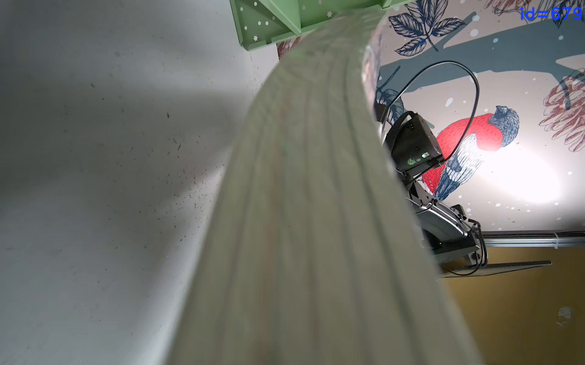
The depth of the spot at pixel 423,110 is 63.8 cm.
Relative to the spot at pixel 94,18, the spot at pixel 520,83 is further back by 38.1 cm.
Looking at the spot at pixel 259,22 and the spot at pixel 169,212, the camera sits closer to the spot at pixel 169,212.
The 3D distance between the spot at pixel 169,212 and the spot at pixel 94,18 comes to 17.3 cm.
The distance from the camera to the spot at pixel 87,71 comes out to 16.4 cm.
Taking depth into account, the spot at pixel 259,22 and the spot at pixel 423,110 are 53.7 cm apart.
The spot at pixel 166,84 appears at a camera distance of 23.5 cm.
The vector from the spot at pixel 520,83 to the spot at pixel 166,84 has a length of 83.7 cm.
